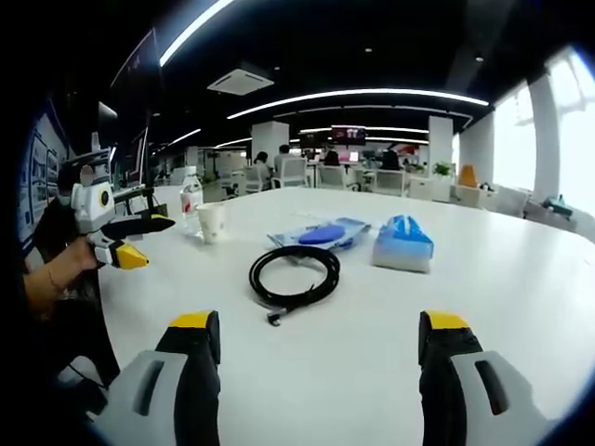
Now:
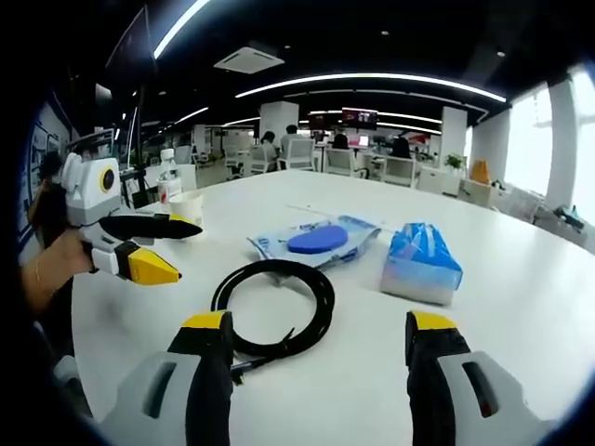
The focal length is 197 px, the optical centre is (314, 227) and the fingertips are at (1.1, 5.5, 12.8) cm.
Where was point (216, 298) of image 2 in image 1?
[251, 275]
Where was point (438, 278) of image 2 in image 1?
[415, 250]
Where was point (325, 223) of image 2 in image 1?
[326, 224]
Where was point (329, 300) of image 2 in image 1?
[336, 267]
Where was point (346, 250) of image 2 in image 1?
[344, 239]
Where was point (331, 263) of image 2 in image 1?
[333, 249]
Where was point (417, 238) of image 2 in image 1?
[397, 224]
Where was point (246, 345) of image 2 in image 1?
[278, 298]
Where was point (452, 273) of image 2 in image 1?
[425, 245]
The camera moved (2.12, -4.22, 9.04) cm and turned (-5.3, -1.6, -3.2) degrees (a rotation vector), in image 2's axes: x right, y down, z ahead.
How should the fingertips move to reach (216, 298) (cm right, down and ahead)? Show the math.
In image 1: (251, 275)
Lens distortion: too large to triangulate
Depth ≈ 18.6 cm
Right of the camera ≈ -10.8 cm
Down from the camera ≈ 7.8 cm
From the fingertips = (right, down, depth) - fingertips = (-10.8, 7.8, 18.6) - (1.1, 5.5, 12.8) = (-11.9, 2.3, 5.8) cm
Between the fingers? no
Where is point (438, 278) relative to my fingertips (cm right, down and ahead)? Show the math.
In image 1: (415, 250)
Lens distortion: too large to triangulate
Depth ≈ 19.8 cm
Right of the camera ≈ 14.9 cm
Down from the camera ≈ 6.1 cm
From the fingertips = (right, down, depth) - fingertips = (14.9, 6.1, 19.8) - (1.1, 5.5, 12.8) = (13.8, 0.6, 7.0) cm
Between the fingers? no
